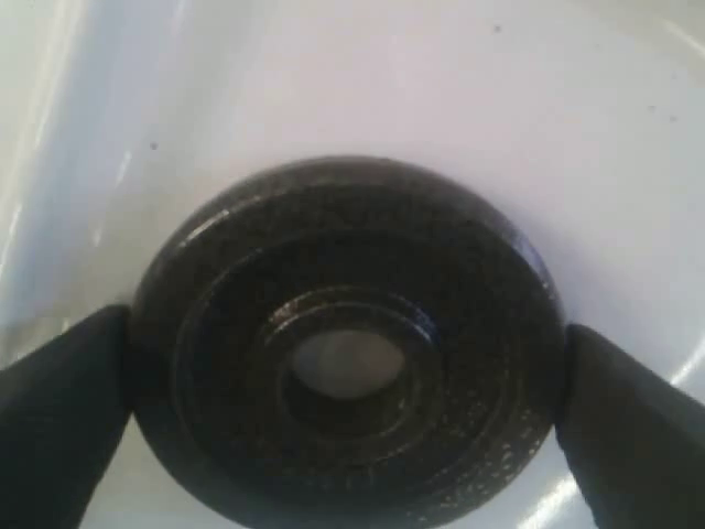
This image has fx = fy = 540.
What's the camera's distance to the plate seen at <364, 248>? Roughly 9.1 centimeters.
Are the camera and the surface at <307, 471> less than 4 centimeters apart? Write 1 for yes and 0 for no. 0
How far is the surface at <531, 276> from me, looking through this camera? Roughly 9.4 centimeters.
What is the depth value of the surface at <461, 163>? Roughly 10.7 centimeters.
What's the distance between the surface at <461, 163> and the plate seen at <364, 248>? Roughly 3.0 centimeters.
What is the distance between the camera and the surface at <62, 200>? Roughly 10.7 centimeters.
how far between the surface at <267, 441> and the surface at <62, 200> Roughly 6.1 centimeters.
